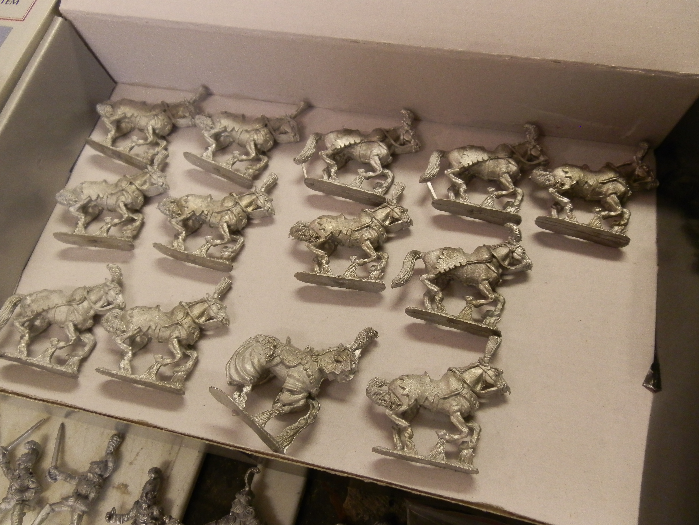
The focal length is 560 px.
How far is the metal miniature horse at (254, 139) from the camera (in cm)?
25.0
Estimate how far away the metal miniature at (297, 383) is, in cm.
20.6
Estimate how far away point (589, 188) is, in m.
0.218
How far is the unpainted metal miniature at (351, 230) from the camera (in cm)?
22.5
